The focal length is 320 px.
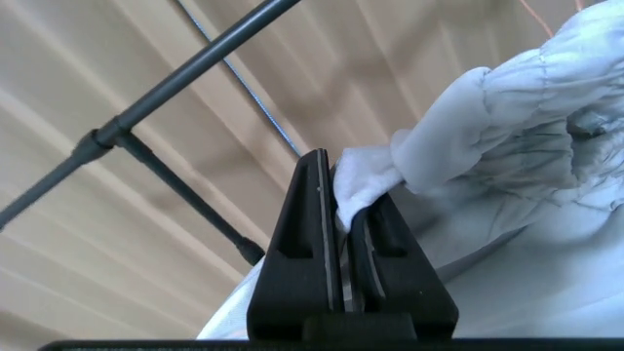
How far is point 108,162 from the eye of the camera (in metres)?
0.69

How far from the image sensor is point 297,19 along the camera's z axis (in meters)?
0.51

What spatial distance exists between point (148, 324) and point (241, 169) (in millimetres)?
804

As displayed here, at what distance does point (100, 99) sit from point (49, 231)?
0.46 metres

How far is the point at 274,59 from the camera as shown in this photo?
1.829ft

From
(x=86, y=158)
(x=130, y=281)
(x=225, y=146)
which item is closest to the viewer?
(x=86, y=158)

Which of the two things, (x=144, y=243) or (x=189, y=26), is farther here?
(x=144, y=243)

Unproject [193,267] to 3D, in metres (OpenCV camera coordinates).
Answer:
(-0.349, 0.277, 0.947)

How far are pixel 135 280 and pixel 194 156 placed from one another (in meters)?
0.54

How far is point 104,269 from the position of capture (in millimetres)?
916

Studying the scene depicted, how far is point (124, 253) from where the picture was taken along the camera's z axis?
0.88 meters

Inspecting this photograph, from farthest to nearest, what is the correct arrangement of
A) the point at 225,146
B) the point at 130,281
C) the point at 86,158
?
the point at 130,281
the point at 225,146
the point at 86,158

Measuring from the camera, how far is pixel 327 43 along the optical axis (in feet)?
1.78

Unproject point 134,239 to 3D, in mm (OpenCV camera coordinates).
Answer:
(-474, 173, 849)

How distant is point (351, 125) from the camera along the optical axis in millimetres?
669

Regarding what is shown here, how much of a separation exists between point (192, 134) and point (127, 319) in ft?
2.75

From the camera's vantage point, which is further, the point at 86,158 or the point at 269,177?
the point at 269,177

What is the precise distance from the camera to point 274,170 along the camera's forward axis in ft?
2.38

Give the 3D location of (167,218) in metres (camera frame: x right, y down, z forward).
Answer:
(-0.365, 0.112, 0.809)

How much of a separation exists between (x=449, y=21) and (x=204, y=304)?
107.2cm

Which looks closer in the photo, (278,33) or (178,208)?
(278,33)

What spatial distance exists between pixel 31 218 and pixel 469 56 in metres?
1.05

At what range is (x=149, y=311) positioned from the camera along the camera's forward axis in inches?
42.46
